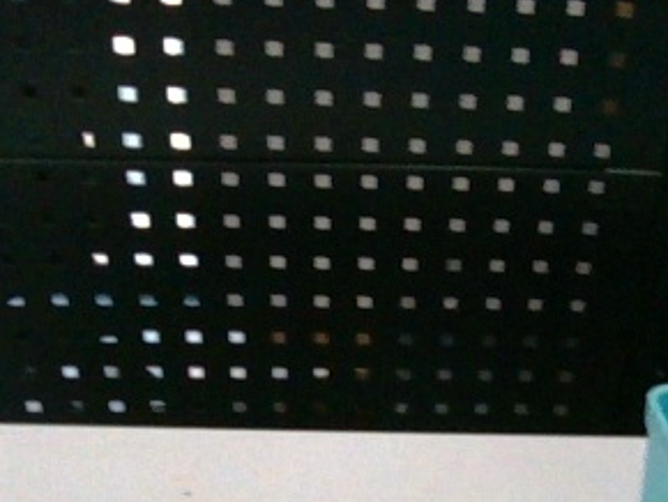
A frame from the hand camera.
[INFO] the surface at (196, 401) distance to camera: 84.3 cm
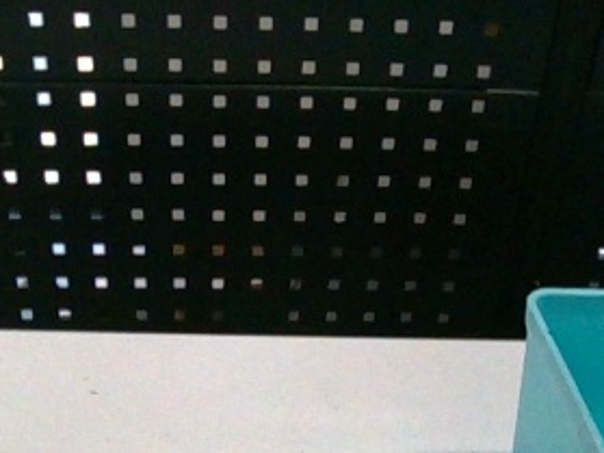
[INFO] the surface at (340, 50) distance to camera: 74.4 cm
